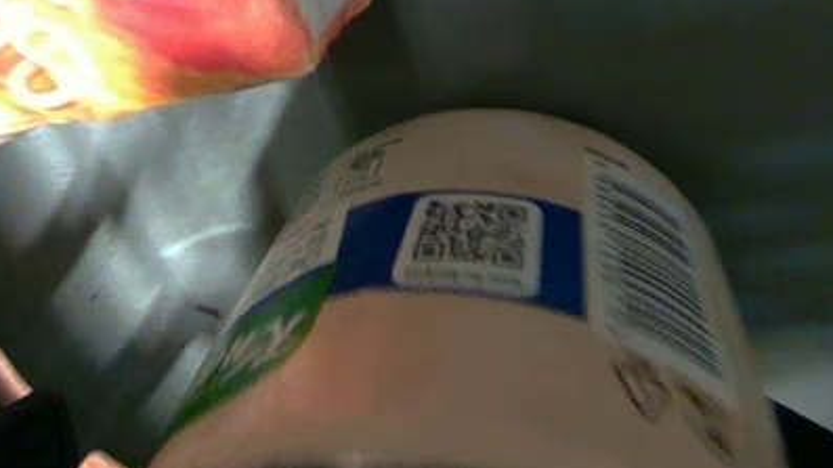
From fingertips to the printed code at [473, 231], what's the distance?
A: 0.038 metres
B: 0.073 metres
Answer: A
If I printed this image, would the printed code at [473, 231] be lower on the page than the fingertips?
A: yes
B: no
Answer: B
